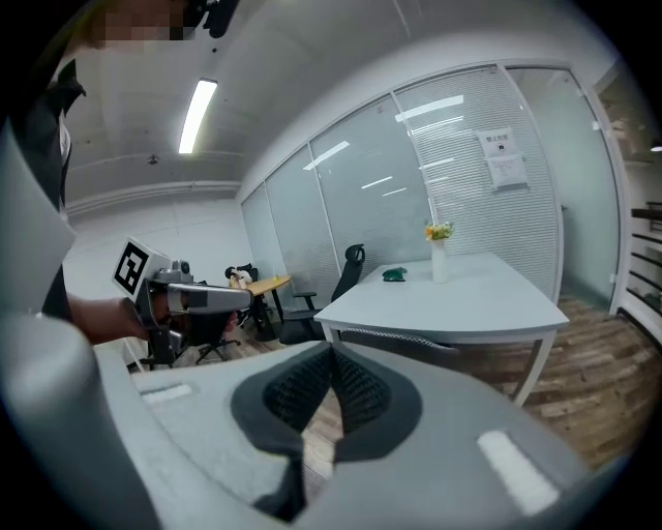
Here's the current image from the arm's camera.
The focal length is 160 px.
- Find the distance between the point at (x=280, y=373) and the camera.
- 0.06 meters.
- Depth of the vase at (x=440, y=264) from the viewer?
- 0.73 meters.
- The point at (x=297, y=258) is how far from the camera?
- 2.26 meters.
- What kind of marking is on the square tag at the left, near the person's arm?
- It has a blocky black-and-white pattern, like a fiducial marker.
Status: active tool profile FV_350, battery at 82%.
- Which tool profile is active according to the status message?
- The active tool profile is FV_350.
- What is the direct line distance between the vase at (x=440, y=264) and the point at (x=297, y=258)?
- 1.89 meters.
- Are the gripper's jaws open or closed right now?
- The jaws look slightly open, with a gap between them and their tips apart.
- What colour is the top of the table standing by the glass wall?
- White
